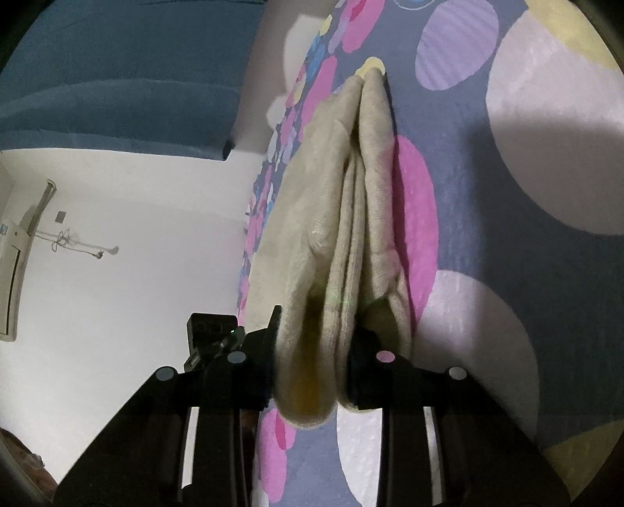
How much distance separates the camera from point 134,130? 53.5 centimeters, roughly.
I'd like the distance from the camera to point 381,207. Looks like 11.1 centimeters.
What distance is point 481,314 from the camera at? Around 6.9 centimeters.
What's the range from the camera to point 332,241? Estimated at 11.2 centimeters.
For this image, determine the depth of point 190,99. I'd say 51.1 centimeters.
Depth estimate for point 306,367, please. 9.2 centimeters.
